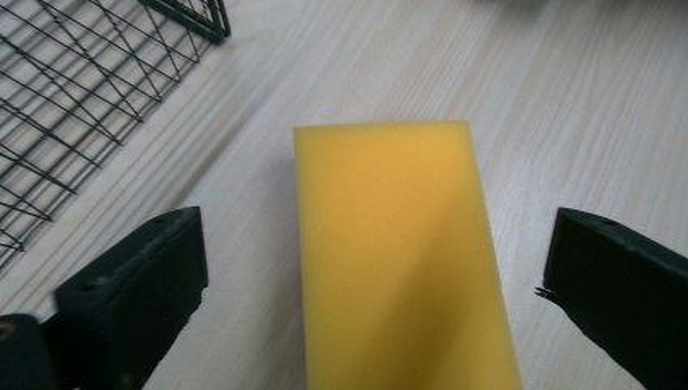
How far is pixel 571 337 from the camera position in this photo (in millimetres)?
151

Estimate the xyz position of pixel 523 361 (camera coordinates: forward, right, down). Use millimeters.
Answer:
(146, 76, 70)

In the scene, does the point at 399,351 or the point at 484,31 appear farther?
the point at 484,31

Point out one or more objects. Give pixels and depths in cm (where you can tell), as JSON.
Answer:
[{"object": "wire basket", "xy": [73, 98]}, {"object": "yellow sponge", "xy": [401, 251], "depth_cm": 12.0}, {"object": "desk", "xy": [568, 98], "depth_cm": 18.9}]

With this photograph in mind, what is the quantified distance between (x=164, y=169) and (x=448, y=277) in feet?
0.410

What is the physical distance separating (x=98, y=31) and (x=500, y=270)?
221mm

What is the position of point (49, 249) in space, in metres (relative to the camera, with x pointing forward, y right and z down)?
(0.139, -0.117, 0.022)

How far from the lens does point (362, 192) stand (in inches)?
4.90

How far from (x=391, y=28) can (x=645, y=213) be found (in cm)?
16.0

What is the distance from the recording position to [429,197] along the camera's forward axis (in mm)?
126

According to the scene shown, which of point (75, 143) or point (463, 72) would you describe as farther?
point (463, 72)

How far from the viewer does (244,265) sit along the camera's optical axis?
0.477 feet

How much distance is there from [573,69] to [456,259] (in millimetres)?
149

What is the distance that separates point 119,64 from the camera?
0.490 ft

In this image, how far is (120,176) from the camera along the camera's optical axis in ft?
0.493

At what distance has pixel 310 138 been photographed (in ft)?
0.423

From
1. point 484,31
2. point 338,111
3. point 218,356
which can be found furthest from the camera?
point 484,31

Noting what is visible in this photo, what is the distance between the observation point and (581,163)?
177mm
